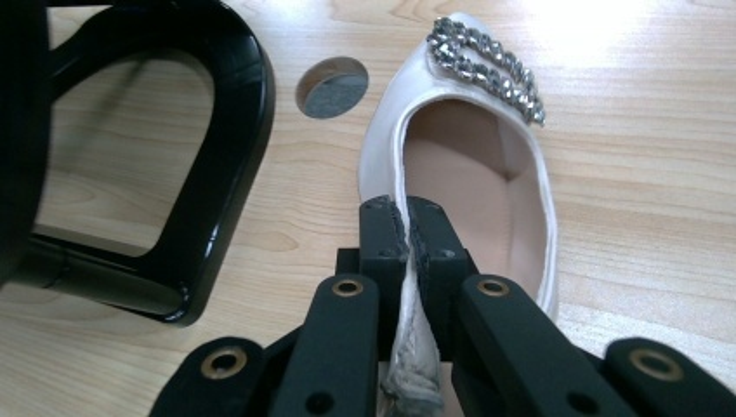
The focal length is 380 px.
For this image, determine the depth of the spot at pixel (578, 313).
The camera is 0.16 m from the spot at pixel (578, 313).
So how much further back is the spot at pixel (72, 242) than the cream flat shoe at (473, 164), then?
Approximately 0.05 m.
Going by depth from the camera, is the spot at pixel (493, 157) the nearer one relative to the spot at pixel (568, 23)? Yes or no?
Yes.
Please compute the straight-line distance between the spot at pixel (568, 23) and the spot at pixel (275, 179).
My estimate is 0.19 m.
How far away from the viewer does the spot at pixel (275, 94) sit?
It's about 0.25 m away.
